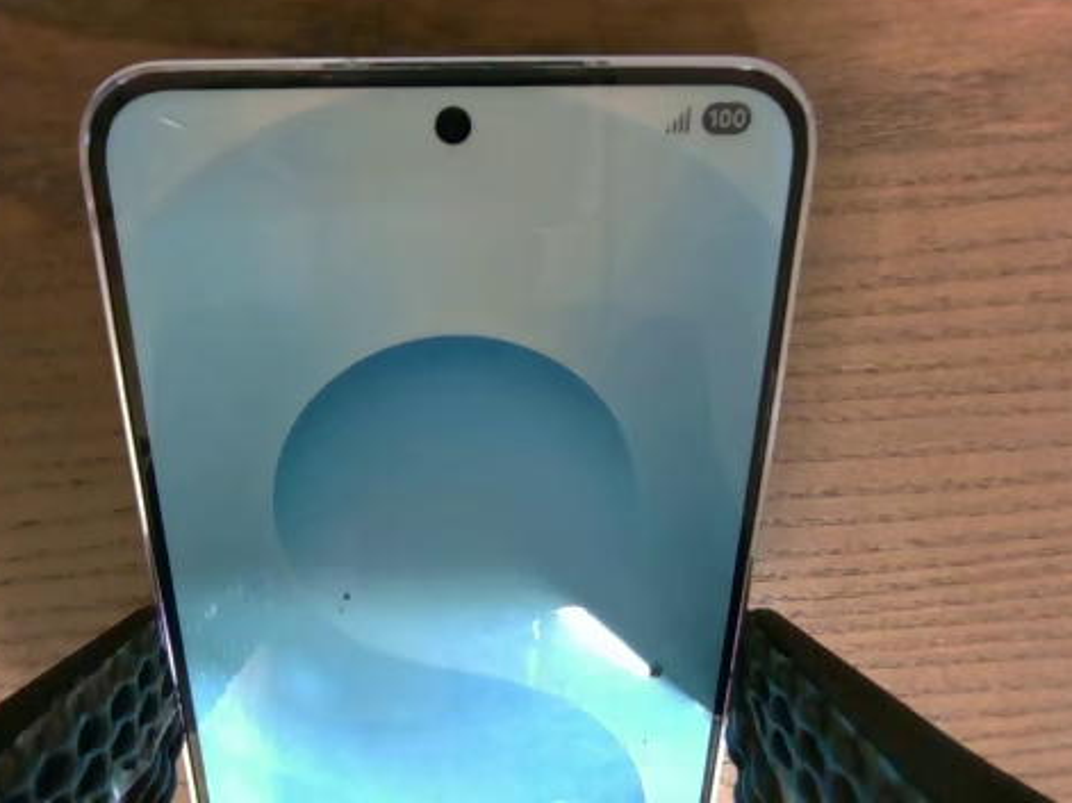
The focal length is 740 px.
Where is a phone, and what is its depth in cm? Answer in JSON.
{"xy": [449, 255], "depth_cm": 7.2}
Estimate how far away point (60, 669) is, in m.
0.075
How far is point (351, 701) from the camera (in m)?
0.091
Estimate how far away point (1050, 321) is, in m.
0.088
